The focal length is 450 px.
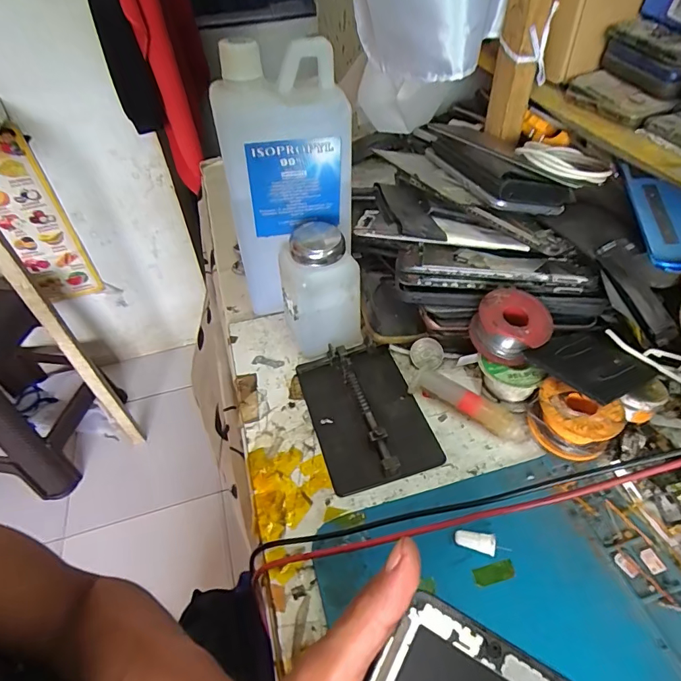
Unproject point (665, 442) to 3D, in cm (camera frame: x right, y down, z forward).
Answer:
(22.6, 7.1, 30.9)

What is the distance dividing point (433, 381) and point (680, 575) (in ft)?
0.594

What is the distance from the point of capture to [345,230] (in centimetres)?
35.6

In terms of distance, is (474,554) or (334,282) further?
(334,282)

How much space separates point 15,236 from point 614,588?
158.2 cm

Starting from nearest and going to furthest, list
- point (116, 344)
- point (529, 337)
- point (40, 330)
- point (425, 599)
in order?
point (425, 599)
point (529, 337)
point (40, 330)
point (116, 344)

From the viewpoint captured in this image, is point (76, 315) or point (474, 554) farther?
point (76, 315)

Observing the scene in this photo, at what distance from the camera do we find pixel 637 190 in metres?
0.340

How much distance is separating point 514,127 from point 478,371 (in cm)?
24.2

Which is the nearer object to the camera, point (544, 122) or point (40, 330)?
point (544, 122)

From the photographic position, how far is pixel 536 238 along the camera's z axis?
33.1 cm

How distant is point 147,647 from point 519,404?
293 millimetres

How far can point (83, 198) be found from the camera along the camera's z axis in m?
1.301

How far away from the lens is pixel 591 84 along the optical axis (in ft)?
1.147

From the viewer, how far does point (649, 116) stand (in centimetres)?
31.7

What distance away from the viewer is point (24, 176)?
47.53 inches

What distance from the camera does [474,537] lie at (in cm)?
26.3

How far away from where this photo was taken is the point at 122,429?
4.534 ft

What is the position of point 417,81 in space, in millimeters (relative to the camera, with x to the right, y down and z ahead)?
(66, -222, 383)

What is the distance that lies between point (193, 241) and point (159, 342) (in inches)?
17.37

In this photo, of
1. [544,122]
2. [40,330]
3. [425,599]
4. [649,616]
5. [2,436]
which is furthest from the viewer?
[40,330]

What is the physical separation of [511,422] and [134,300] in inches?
58.08

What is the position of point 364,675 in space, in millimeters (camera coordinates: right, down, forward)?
(9, 119, 158)
